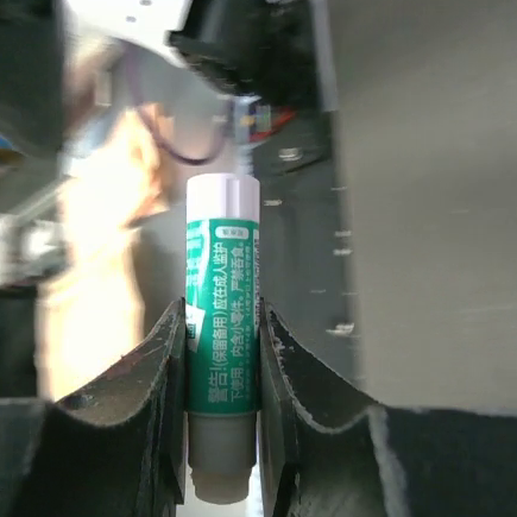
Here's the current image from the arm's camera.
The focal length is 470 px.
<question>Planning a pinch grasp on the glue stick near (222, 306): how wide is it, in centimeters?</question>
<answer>1.7</answer>
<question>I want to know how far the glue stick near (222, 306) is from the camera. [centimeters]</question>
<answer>11.6</answer>
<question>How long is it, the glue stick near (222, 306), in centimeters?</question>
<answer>8.1</answer>
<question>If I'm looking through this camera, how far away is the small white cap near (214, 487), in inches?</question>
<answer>4.4</answer>
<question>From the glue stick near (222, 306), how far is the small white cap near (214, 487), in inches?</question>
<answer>1.7</answer>
